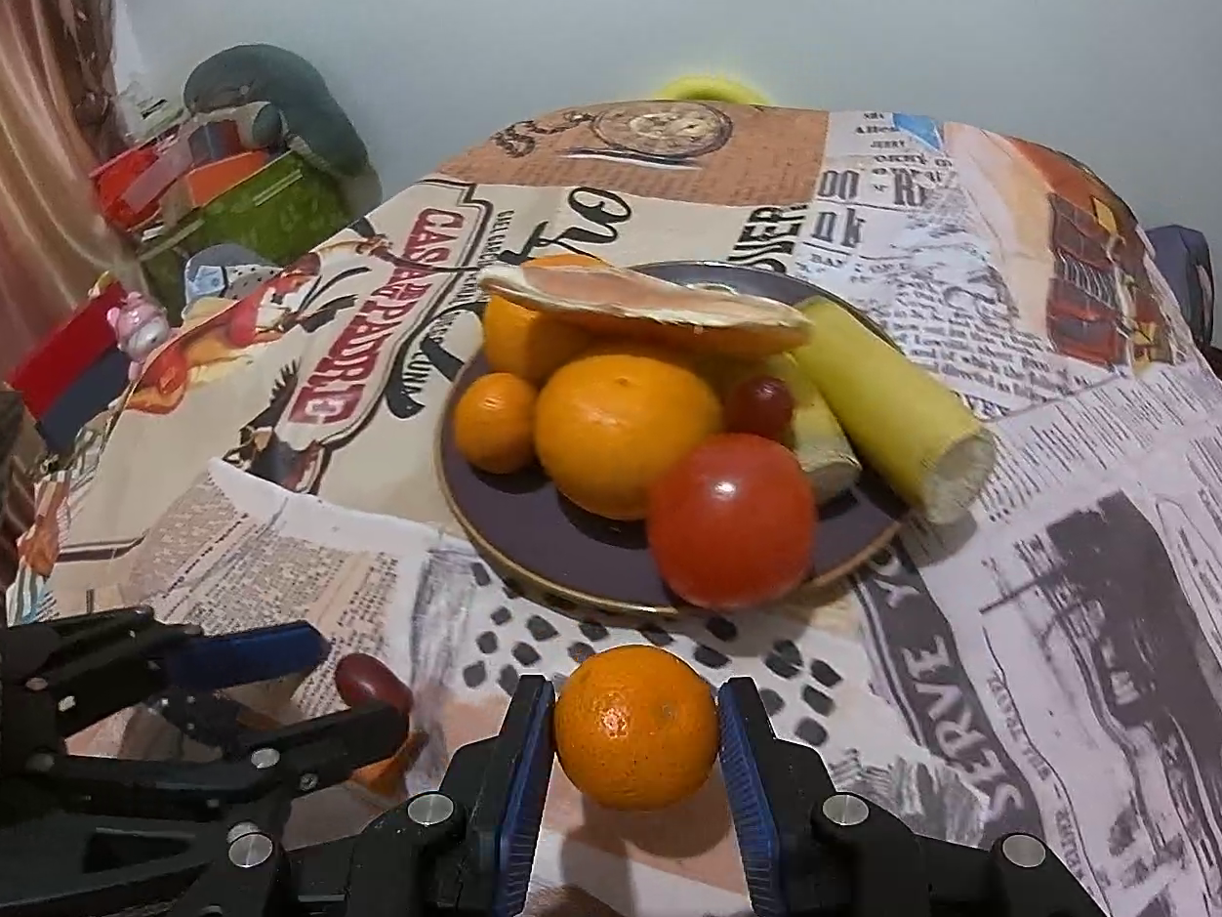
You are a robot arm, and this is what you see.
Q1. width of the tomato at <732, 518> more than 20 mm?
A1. yes

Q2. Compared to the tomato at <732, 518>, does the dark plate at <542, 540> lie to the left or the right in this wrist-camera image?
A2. left

